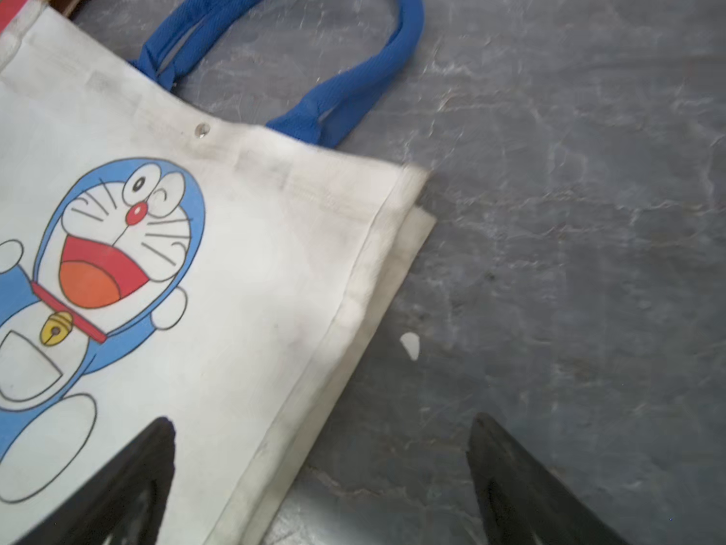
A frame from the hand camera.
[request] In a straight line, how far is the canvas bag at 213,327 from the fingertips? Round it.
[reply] ~9 cm
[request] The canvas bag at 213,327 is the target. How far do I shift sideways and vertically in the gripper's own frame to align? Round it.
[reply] left 5 cm, then down 2 cm
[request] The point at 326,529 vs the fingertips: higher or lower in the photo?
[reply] lower
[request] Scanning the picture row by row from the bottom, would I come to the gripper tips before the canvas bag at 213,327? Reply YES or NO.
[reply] YES
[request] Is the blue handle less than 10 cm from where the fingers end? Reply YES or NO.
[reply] NO
